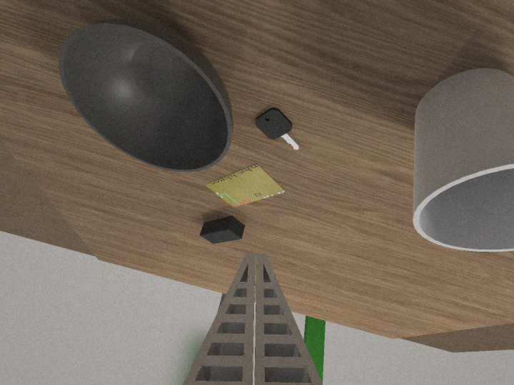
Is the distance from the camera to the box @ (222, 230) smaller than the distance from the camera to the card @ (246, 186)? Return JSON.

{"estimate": false}

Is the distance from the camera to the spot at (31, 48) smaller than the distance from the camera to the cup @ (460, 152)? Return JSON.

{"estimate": false}

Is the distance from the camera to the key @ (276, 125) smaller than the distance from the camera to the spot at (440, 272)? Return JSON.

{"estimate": true}

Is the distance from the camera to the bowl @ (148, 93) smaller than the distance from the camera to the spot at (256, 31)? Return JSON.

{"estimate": false}

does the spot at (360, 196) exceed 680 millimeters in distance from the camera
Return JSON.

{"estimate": false}

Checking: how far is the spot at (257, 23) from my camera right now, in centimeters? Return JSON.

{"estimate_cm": 17.3}

